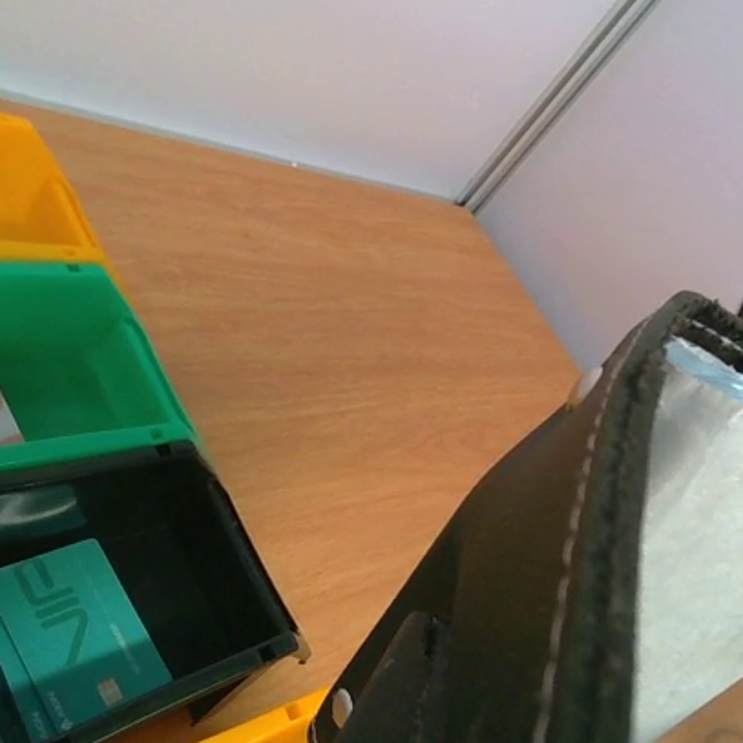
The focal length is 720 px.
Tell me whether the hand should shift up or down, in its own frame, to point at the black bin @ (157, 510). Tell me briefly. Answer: Move down.
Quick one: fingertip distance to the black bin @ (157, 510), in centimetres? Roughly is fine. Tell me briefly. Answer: 34 cm away.
